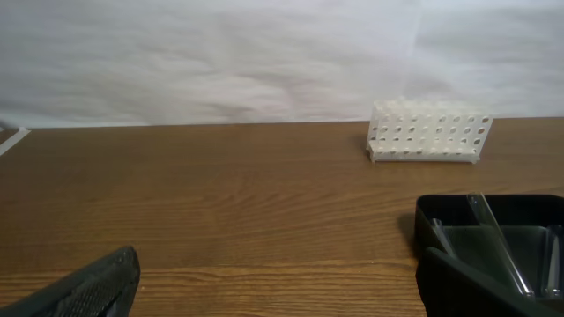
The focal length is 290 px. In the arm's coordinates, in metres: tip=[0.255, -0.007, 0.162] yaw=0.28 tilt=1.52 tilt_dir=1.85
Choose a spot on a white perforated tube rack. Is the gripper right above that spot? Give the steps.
White perforated tube rack: pixel (427, 131)
Going straight down, the gripper lands: below the picture
Gap right in the picture ≈ 0.235 m
Gap up in the picture ≈ 0.362 m
Picture right, in the arm's axes = (cos(yaw), sin(yaw)) = (cos(0.28), sin(0.28)) = (0.961, 0.276)
Picture up, in the arm's axes = (-sin(yaw), cos(yaw)) = (-0.276, 0.961)
Move = gap right × picture right + gap up × picture up = 0.235 × (0.961, 0.276) + 0.362 × (-0.276, 0.961) = (0.126, 0.413) m
Target = tip + move = (0.255, -0.007) + (0.126, 0.413) = (0.381, 0.406) m
Length of the move = √(0.126² + 0.413²) = 0.432 m
Lined up (within 0.02 m)? 0.432 ≥ 0.02, so no
